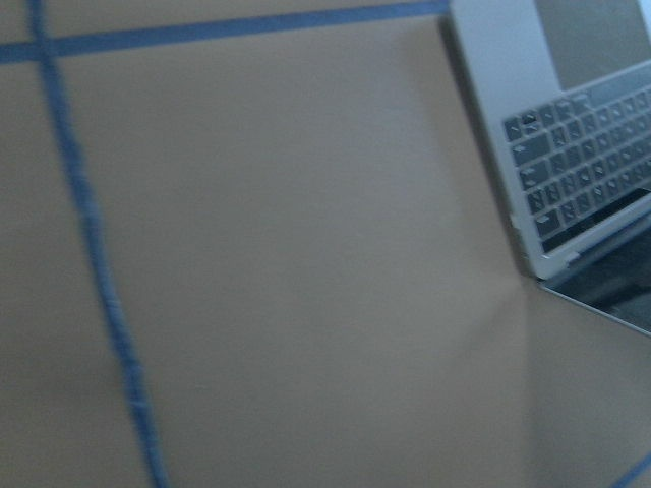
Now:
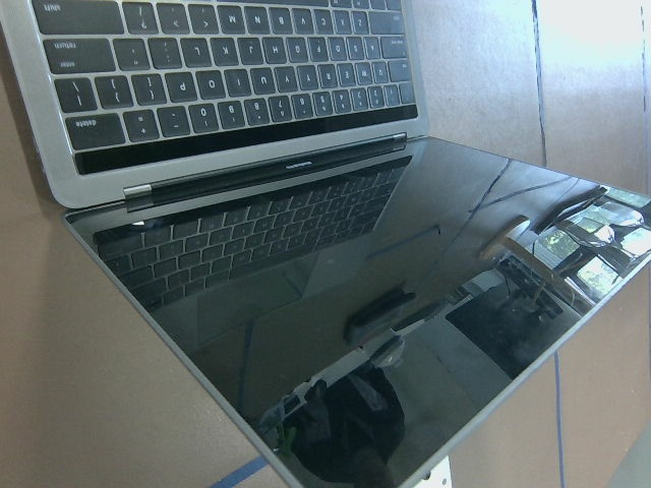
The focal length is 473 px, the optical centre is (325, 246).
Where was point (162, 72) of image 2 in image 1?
[573, 171]
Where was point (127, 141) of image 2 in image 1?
[564, 226]
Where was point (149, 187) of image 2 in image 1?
[577, 254]
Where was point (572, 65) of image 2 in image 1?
out of view
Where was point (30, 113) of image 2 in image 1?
[518, 220]
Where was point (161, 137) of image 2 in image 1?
[579, 217]
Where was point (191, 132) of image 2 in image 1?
[594, 208]
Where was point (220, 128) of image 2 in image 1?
[608, 200]
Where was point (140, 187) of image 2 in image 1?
[574, 256]
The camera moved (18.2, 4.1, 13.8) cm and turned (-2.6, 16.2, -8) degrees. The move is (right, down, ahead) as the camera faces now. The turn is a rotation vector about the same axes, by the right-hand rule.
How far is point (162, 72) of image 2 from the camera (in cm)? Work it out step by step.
Same point in image 1: (573, 171)
Lens distortion: small
Corrected for the turn = (573, 171) rotated by (2.6, -16.2, 8) degrees = (431, 181)
Disparity in x = 431 - 162 = 269 px
Pixels from centre = 431 - 325 = 106 px
Depth = (focal length * move right - pixels from centre * move ahead) / disparity = (473 * 18.2 - 106 * 13.8) / 269 = (8608.6 - 1462.8) / 269 = 7145.8 / 269 = 26.6 cm
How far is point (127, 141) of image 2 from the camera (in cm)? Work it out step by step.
Same point in image 1: (564, 226)
Lens distortion: small
Corrected for the turn = (564, 226) rotated by (2.6, -16.2, 8) degrees = (416, 229)
Disparity in x = 416 - 127 = 289 px
Pixels from centre = 416 - 325 = 91 px
Depth = (focal length * move right - pixels from centre * move ahead) / disparity = (473 * 18.2 - 91 * 13.8) / 289 = (8608.6 - 1255.8) / 289 = 7352.8 / 289 = 25.4 cm
